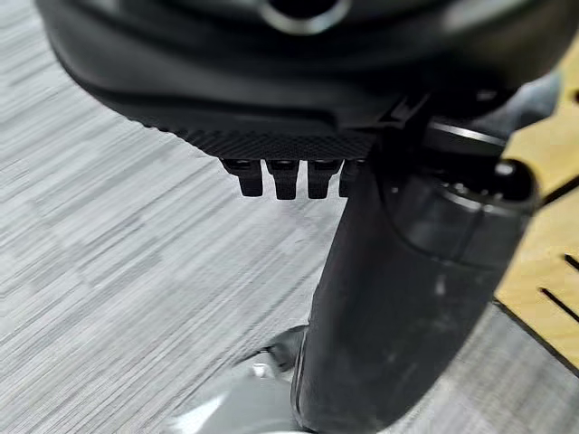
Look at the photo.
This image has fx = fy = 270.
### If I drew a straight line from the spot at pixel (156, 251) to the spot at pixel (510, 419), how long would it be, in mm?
about 855 millimetres

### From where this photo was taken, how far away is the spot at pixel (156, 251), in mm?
about 681 millimetres

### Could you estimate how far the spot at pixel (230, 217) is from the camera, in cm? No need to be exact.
about 72 centimetres

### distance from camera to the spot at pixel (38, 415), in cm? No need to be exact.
about 54 centimetres

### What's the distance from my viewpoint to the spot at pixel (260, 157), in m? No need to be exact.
about 0.09 metres

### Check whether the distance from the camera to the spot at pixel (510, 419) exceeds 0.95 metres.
no

